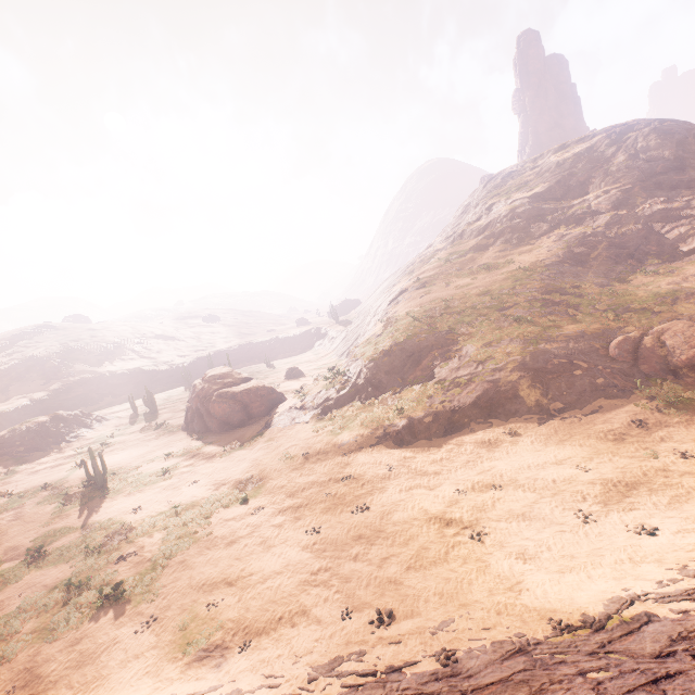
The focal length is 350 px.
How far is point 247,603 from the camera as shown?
11.5 m

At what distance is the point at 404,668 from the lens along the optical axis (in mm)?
7672

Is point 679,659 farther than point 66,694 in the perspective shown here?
No

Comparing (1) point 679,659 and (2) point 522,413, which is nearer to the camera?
(1) point 679,659

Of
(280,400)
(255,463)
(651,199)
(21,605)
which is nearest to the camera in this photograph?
(21,605)

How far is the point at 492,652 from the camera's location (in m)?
7.53

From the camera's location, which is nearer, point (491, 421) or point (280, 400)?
point (491, 421)

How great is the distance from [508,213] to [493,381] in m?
33.6

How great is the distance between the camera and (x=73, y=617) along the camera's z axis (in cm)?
1253

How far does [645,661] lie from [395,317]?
27.6 m

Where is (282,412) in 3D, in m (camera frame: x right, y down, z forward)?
(-5.07, 5.07, 27.27)

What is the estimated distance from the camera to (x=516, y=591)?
9.55 m

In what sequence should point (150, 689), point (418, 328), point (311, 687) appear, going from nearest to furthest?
point (311, 687) → point (150, 689) → point (418, 328)

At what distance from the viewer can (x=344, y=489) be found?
55.0ft

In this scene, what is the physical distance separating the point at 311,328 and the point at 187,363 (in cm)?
2659

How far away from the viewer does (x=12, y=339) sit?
78.6 m

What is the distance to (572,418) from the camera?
57.8 feet

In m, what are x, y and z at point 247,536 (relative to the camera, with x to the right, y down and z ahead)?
(-4.33, 8.17, 14.98)

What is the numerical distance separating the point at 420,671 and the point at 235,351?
245 feet

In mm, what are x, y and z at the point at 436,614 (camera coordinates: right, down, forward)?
(2392, 7204, 9391)

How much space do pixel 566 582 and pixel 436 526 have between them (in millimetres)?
4494

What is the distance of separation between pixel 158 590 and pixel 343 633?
7873mm

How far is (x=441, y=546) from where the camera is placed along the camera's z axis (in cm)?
1196
